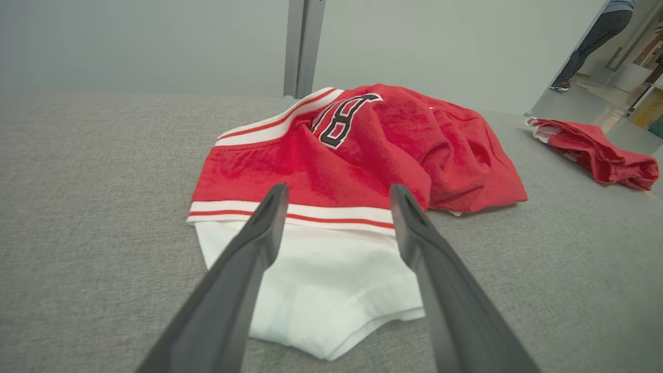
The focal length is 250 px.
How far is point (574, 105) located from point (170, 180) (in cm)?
334.4

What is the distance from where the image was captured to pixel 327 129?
0.216m

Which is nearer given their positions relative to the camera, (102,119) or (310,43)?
(102,119)

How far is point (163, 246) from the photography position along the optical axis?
0.160 m

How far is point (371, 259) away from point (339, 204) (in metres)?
0.046

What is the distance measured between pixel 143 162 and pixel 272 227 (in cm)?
19.1

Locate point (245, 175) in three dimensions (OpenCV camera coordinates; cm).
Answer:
(-7.0, -0.2, 20.5)

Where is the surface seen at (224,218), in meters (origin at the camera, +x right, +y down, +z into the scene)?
(-0.075, 0.029, 0.175)

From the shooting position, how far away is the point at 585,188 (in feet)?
1.093

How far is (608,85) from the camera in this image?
3247 millimetres

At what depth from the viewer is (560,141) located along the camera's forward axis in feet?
1.285

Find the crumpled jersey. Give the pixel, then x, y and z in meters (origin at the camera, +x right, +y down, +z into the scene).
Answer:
(393, 140), at (0.048, -0.029, 0.195)

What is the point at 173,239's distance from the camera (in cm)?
16.4

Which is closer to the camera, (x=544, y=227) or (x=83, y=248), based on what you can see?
(x=83, y=248)

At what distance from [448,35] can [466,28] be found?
0.189 ft

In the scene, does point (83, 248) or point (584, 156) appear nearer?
point (83, 248)

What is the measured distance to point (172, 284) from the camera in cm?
14.4

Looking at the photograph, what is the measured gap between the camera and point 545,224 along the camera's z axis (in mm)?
253
